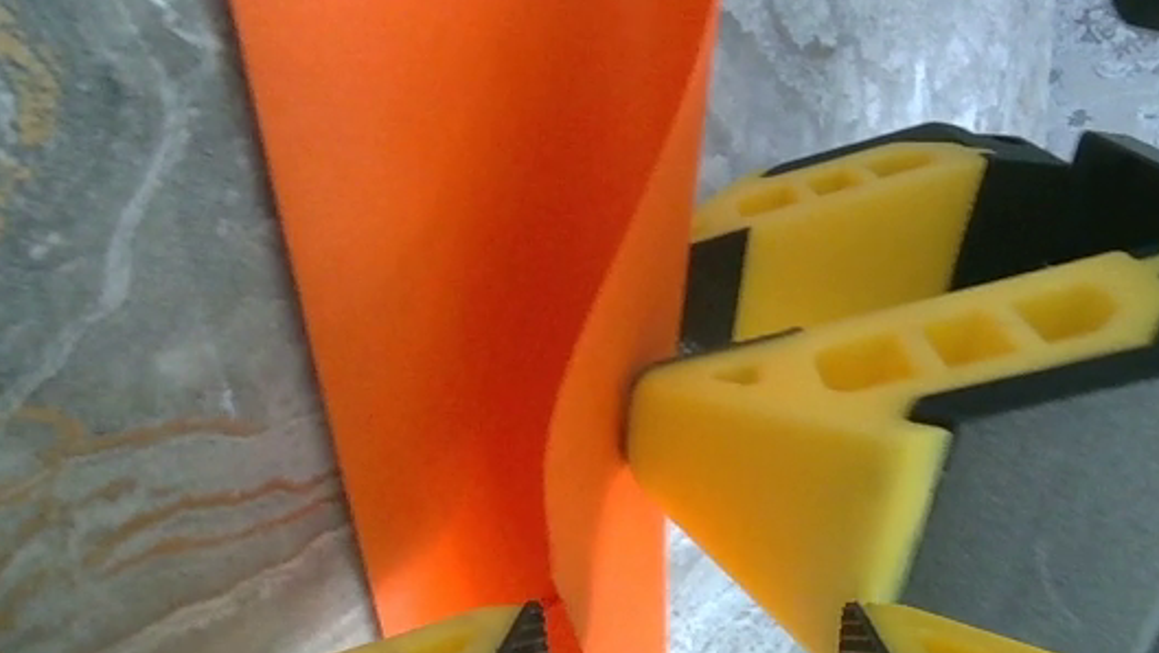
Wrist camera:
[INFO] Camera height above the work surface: 78 mm
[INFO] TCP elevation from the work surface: 38 mm
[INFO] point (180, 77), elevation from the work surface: 0 mm
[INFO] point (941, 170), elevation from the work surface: 43 mm
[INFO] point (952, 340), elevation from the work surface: 56 mm
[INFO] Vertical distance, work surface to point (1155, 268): 76 mm
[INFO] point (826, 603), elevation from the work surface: 50 mm
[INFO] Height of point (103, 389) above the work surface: 0 mm
